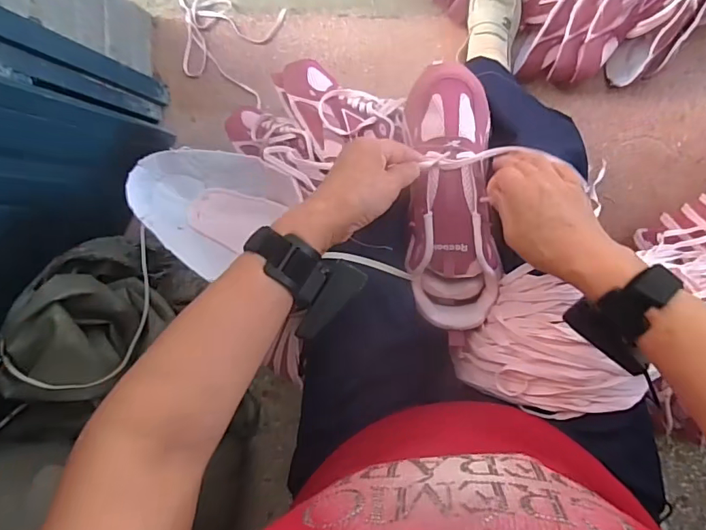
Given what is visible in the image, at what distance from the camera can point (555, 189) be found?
0.387 metres

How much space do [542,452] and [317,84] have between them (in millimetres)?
554

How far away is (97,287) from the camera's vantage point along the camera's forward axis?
80.5 centimetres

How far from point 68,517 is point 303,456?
27.7cm

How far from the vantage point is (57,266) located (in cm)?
86.9

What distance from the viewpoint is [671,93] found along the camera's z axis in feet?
2.623

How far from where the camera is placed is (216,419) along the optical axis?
0.326 metres

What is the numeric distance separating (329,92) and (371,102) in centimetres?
6.2

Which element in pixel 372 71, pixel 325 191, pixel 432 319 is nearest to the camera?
pixel 325 191

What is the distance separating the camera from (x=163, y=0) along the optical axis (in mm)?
1015

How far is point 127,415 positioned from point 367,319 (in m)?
0.233

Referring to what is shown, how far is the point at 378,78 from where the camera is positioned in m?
0.894

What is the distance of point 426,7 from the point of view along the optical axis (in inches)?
34.70

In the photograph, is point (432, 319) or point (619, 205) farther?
point (619, 205)

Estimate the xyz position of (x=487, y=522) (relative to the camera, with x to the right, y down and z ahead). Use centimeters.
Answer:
(5.9, 11.3, 21.3)

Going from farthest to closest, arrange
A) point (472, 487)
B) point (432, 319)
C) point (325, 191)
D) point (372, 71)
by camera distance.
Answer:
point (372, 71), point (432, 319), point (325, 191), point (472, 487)

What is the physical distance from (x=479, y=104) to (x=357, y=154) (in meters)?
0.181

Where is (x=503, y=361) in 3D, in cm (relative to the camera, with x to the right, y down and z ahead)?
(14.0, 8.9, 44.4)

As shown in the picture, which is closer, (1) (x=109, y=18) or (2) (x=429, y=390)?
(2) (x=429, y=390)

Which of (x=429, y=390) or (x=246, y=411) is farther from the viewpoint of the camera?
(x=246, y=411)

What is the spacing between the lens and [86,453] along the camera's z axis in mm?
291

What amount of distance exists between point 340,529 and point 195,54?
968mm

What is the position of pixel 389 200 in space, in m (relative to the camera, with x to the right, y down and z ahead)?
(0.031, -0.053, 0.395)
